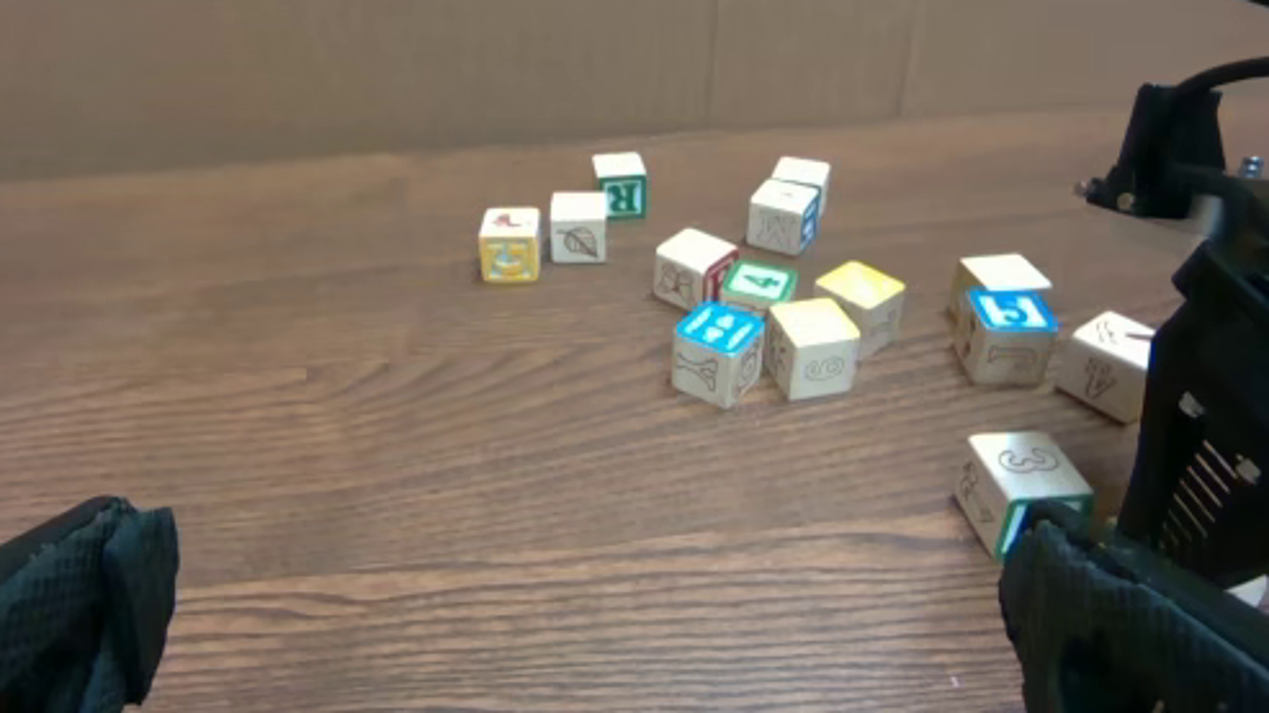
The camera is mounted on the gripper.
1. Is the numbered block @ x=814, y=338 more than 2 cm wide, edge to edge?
yes
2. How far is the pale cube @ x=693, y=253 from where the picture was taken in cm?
42.0 cm
